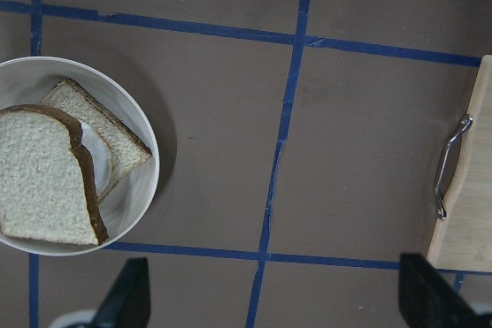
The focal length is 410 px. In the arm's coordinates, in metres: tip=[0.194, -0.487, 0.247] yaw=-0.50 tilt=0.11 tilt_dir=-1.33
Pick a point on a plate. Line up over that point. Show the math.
Plate: at (21, 80)
Going straight down, the gripper lands at: (233, 124)
Gap right in the picture ≈ -0.197 m
Gap up in the picture ≈ 0.051 m
Picture right, in the arm's axes = (cos(yaw), sin(yaw)) = (cos(-0.50), sin(-0.50)) = (0.878, -0.479)
Picture up, in the arm's axes = (-sin(yaw), cos(yaw)) = (0.479, 0.878)
Move = gap right × picture right + gap up × picture up = -0.197 × (0.878, -0.479) + 0.051 × (0.479, 0.878) = (-0.149, 0.139) m
New position = tip + move = (0.194, -0.487) + (-0.149, 0.139) = (0.045, -0.348) m
Length of the move = √((-0.149)² + 0.139²) = 0.204 m
Already lined up (within 0.02 m)? 0.204 ≥ 0.02, so no
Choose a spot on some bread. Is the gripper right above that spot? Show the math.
Bread: at (39, 164)
Going straight down, the gripper lands at: (233, 124)
Gap right in the picture ≈ -0.175 m
Gap up in the picture ≈ -0.020 m
Picture right, in the arm's axes = (cos(yaw), sin(yaw)) = (cos(-0.50), sin(-0.50)) = (0.878, -0.479)
Picture up, in the arm's axes = (-sin(yaw), cos(yaw)) = (0.479, 0.878)
Move = gap right × picture right + gap up × picture up = -0.175 × (0.878, -0.479) + (-0.020) × (0.479, 0.878) = (-0.163, 0.066) m
New position = tip + move = (0.194, -0.487) + (-0.163, 0.066) = (0.031, -0.421) m
Length of the move = √((-0.163)² + 0.066²) = 0.176 m
Lined up (within 0.02 m)? 0.176 ≥ 0.02, so no
